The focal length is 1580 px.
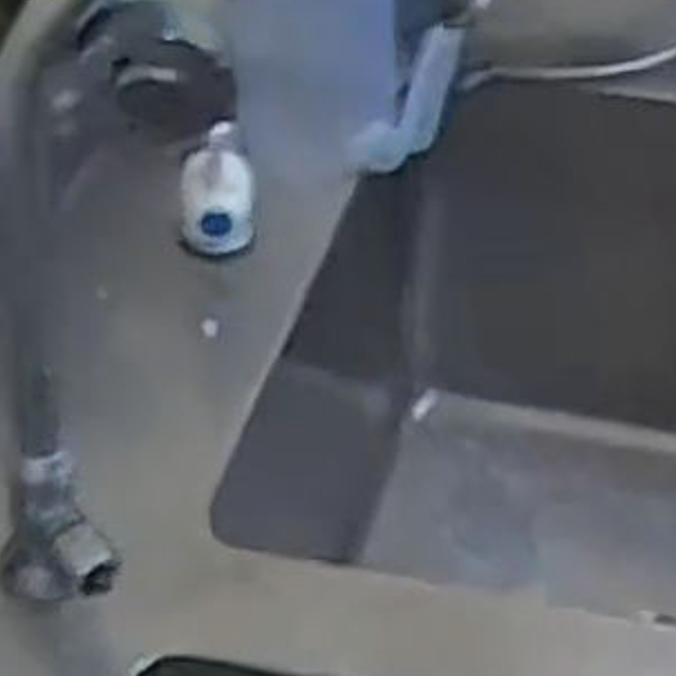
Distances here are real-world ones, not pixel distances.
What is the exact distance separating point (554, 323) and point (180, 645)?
1.832ft

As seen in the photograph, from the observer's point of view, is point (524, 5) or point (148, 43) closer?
point (148, 43)

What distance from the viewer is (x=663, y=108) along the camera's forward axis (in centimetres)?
102.3

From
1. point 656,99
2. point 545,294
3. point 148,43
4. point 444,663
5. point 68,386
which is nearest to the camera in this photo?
point 148,43

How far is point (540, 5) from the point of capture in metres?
1.119

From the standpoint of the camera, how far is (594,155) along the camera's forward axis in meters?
1.057

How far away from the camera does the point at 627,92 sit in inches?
40.22

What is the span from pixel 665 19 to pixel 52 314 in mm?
552

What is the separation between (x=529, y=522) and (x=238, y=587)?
494mm

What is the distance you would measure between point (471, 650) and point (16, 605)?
7.59 inches

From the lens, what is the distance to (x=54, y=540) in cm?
64.2

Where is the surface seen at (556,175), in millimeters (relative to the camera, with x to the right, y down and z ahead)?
(150, -111, 1074)

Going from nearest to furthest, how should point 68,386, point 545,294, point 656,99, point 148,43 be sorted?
point 148,43, point 68,386, point 656,99, point 545,294

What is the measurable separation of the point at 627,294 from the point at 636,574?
0.199 metres

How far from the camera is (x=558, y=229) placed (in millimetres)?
1105

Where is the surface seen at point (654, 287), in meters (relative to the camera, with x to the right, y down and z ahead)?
(0.228, -0.036, 1.124)

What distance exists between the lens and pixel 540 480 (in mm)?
1160

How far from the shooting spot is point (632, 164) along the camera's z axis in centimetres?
105.7

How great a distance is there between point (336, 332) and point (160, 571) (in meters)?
0.510

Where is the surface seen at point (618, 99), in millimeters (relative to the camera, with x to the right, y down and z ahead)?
(184, -156, 1018)

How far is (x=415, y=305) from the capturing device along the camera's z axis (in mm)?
1147

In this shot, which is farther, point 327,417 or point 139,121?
point 327,417

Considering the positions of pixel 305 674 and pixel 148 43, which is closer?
pixel 148 43
